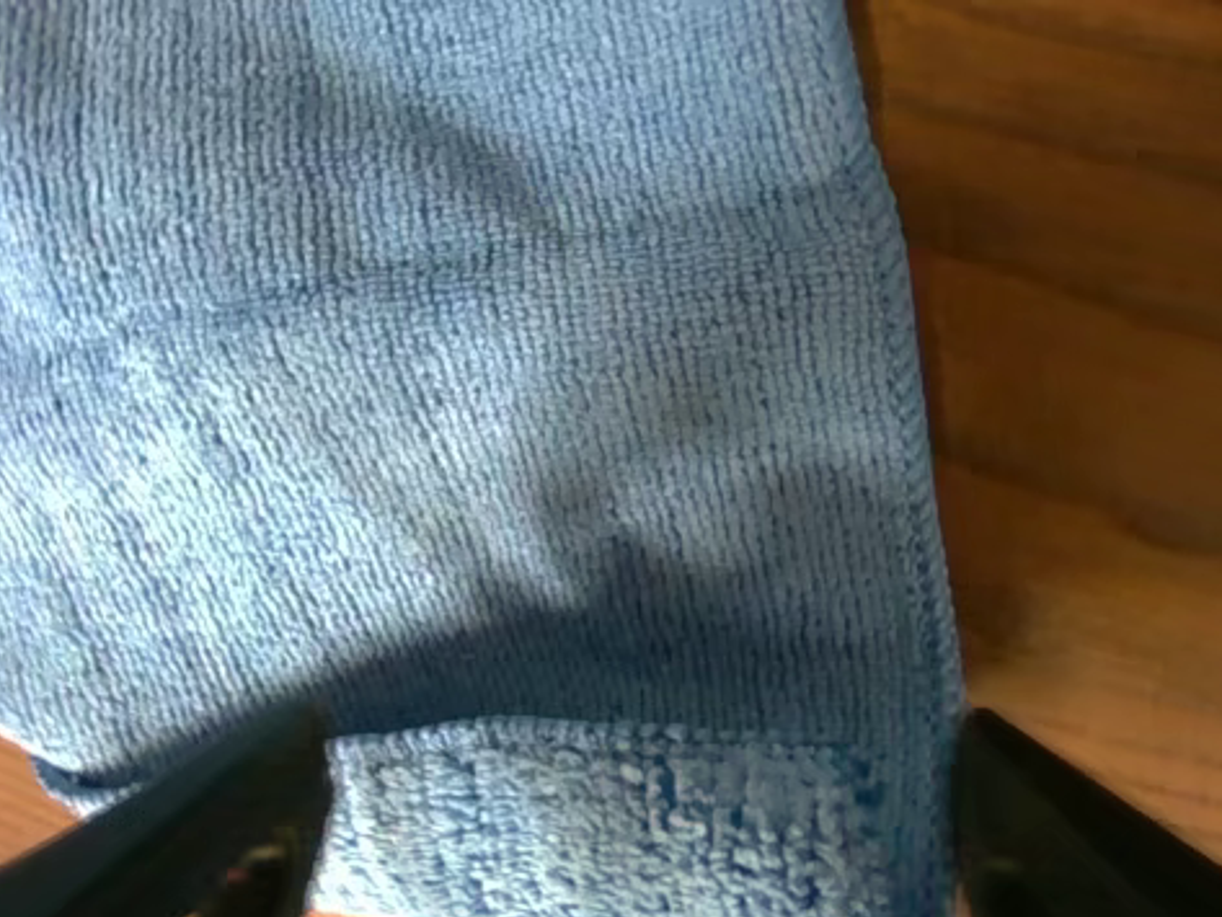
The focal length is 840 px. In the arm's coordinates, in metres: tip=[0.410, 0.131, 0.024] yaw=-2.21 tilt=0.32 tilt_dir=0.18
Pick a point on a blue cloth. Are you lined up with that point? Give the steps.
Blue cloth: at (368, 388)
Going straight down, the gripper lands at: (672, 676)
Error right in the image ≈ -0.045 m
Error up in the image ≈ 0.039 m
Image right, in the arm's axes = (cos(yaw), sin(yaw)) = (cos(-2.21), sin(-2.21)) = (-0.597, -0.803)
Image up, in the arm's axes = (-sin(yaw), cos(yaw)) = (0.803, -0.597)
Move = error right × image right + error up × image up = -0.045 × (-0.597, -0.803) + 0.039 × (0.803, -0.597) = (0.058, 0.013) m
Target = tip + move = (0.410, 0.131) + (0.058, 0.013) = (0.468, 0.144) m
Length of the move = √(0.058² + 0.013²) = 0.059 m
Lined up (within 0.02 m)? 0.059 ≥ 0.02, so no
